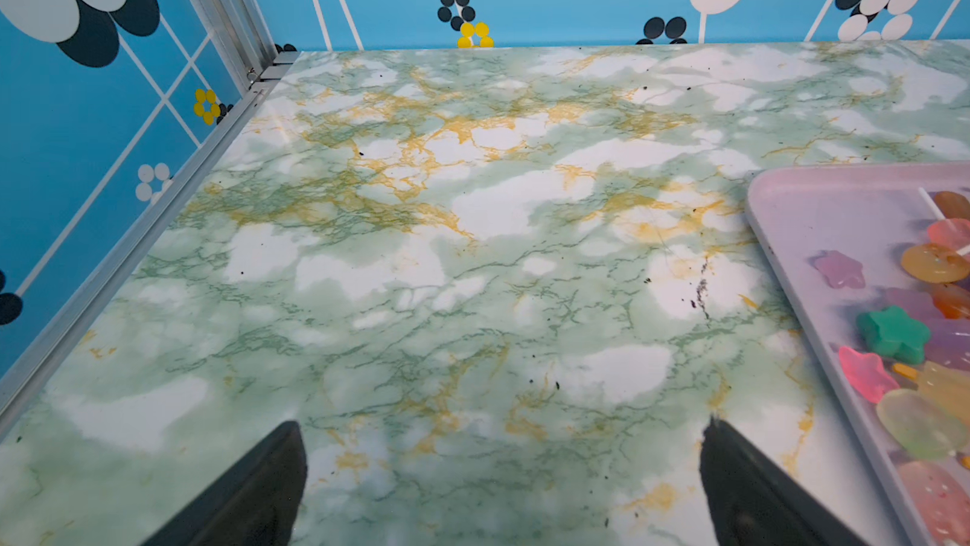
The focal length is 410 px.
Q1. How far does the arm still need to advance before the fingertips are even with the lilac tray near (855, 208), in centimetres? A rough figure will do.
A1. 15cm.

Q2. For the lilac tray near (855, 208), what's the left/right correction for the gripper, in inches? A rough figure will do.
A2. 8in to the right.

